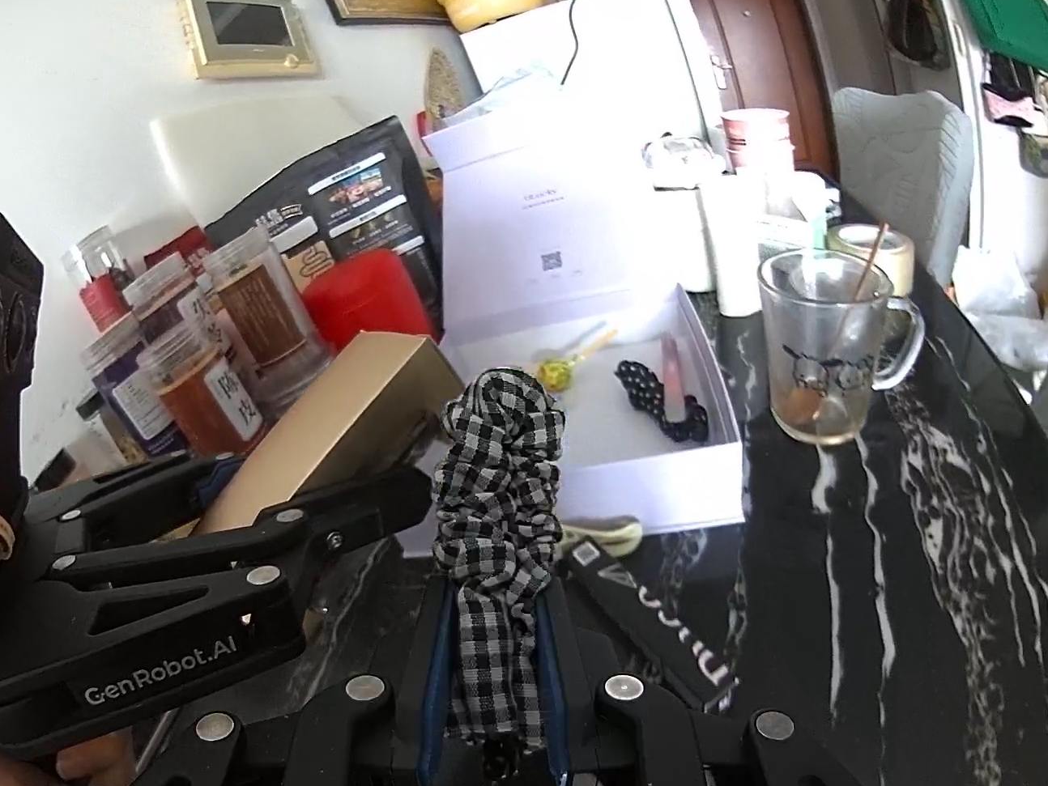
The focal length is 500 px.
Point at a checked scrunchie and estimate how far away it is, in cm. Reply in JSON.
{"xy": [497, 489], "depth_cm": 11.7}
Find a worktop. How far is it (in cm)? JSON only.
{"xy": [910, 555], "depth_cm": 20.0}
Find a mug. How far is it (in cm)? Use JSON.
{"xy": [825, 347], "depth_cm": 22.8}
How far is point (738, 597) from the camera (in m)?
0.23
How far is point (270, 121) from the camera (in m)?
0.52
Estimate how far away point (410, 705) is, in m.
0.08
